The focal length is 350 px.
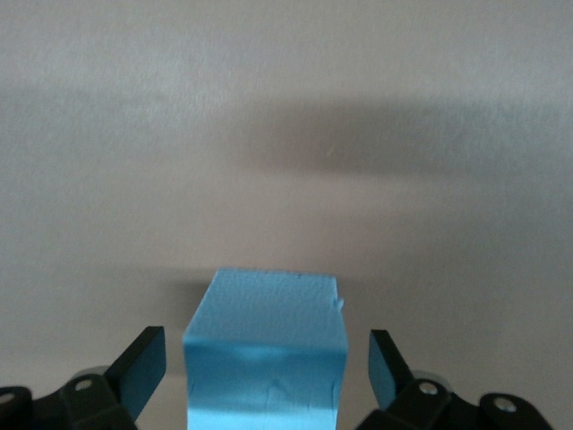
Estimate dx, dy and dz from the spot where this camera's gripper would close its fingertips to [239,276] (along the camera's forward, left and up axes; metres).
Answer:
(0.002, 0.014, 0.035)

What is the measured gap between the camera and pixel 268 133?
6.14 inches

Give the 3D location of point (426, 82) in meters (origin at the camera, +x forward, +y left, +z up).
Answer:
(0.149, -0.059, 0.059)

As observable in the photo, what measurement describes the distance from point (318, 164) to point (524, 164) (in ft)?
0.311

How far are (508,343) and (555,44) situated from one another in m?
0.145

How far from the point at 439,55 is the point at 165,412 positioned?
23.3 centimetres

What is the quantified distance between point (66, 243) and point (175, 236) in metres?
0.055

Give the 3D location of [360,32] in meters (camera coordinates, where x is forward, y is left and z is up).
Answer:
(0.144, -0.030, 0.078)

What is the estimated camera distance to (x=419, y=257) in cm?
17.1

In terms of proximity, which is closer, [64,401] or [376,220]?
[64,401]

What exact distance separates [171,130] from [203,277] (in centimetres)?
7.3

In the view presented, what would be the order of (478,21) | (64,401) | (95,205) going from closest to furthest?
(64,401) → (478,21) → (95,205)

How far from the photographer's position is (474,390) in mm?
193

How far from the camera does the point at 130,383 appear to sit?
11.8 cm

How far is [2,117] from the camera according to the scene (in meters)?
0.156

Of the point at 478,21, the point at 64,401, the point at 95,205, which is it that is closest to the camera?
the point at 64,401

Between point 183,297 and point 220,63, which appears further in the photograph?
point 183,297

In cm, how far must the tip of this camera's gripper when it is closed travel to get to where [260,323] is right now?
4.2

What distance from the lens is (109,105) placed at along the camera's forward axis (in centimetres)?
15.4

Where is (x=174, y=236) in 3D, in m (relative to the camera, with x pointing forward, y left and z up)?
(0.170, 0.057, -0.008)

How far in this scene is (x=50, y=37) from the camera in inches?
5.76

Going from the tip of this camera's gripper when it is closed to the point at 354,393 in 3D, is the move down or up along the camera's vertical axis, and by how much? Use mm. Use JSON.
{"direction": "down", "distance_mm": 36}

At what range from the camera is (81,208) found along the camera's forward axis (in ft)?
0.547

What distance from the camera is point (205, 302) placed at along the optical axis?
0.140m

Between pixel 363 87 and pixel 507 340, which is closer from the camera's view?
pixel 363 87

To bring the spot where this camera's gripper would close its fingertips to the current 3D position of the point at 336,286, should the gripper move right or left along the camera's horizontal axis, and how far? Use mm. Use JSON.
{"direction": "right", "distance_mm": 33}

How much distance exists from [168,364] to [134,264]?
0.199 feet
